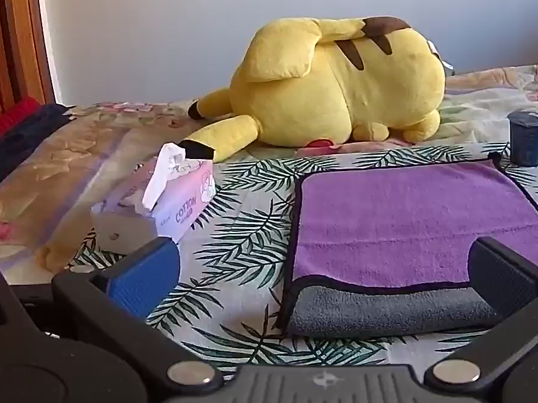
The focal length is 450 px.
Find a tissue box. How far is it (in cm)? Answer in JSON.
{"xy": [123, 229], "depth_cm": 42.4}
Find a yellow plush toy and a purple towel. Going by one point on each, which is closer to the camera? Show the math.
Yellow plush toy: at (310, 80), depth ≈ 73.2 cm
Purple towel: at (374, 232), depth ≈ 45.9 cm
Compare the depths: 45.9 < 73.2
Answer: purple towel
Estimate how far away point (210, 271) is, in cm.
40.9
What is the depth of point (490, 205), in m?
0.493
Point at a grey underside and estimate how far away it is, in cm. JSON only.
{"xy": [324, 311], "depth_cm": 32.9}
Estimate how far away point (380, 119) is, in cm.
76.9
